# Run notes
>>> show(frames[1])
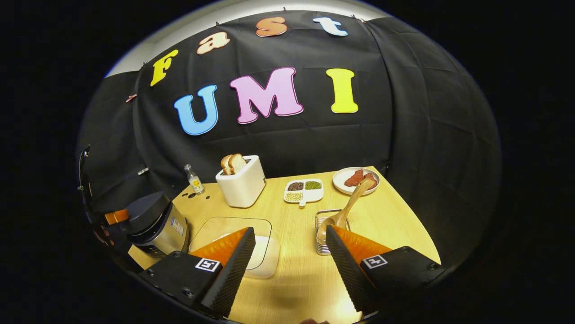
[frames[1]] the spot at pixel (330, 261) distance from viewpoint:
26 centimeters
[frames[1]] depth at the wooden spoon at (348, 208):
29 centimeters
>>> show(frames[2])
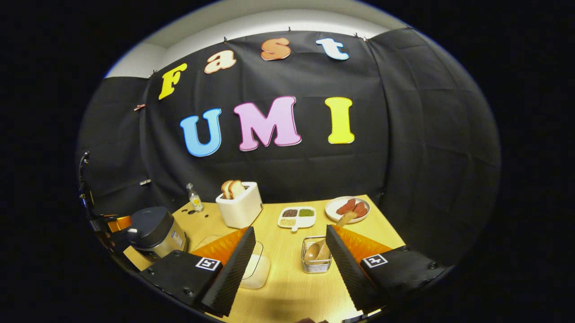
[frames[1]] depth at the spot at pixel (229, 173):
53 centimeters
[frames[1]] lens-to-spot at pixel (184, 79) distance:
60 centimeters
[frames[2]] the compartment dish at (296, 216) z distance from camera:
60 centimeters
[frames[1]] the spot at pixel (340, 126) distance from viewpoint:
76 centimeters
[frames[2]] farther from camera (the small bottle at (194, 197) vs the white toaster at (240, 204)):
The small bottle
